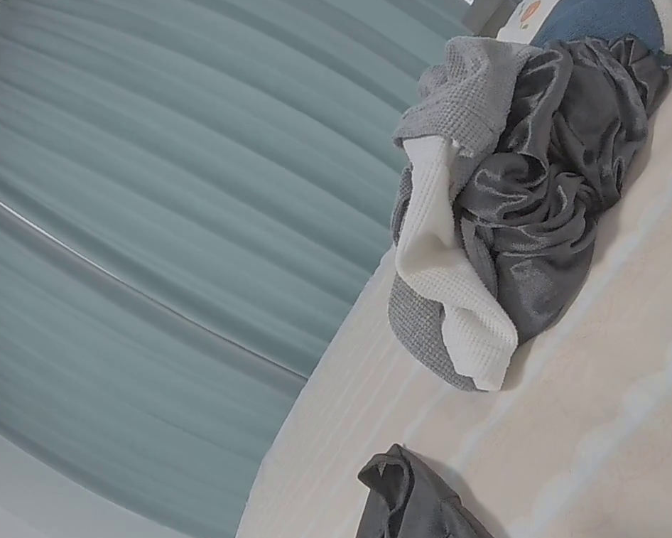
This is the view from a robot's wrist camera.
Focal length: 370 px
(1) Quick one: depth of the point at column 285, row 116? Measure in feet. Leave out the unit.
Solution: 4.9
(2) is the point at column 587, row 379 behind the point at column 148, row 394 depth-wise
(yes/no)
Solution: no
(3) Find the distance between the point at column 314, row 497 and the camera. Measure in feet. Leave out the unit.
Solution: 1.5
(4) Say the depth of the point at column 340, row 157. Measure in feet. Leave out the unit.
Solution: 4.9
